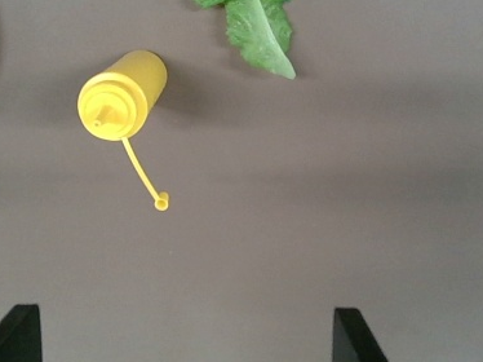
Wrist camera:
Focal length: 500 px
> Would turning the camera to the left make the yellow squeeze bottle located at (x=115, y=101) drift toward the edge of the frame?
No
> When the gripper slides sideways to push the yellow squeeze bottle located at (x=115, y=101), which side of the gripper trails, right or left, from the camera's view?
Right
